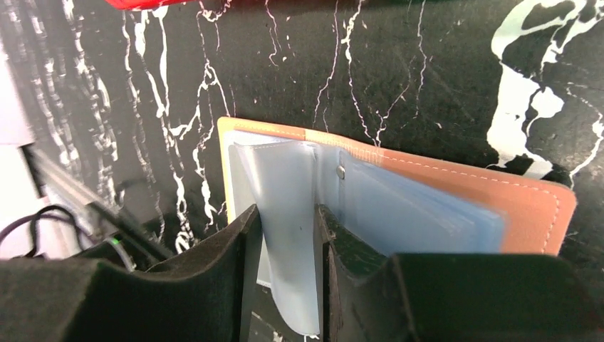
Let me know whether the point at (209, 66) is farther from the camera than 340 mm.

No

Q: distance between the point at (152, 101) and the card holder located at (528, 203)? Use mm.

About 228 mm

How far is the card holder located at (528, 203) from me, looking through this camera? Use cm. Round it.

About 9 cm

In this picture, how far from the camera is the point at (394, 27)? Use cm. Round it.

About 11 cm

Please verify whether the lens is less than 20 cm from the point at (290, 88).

Yes

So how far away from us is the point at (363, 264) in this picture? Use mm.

About 74 mm

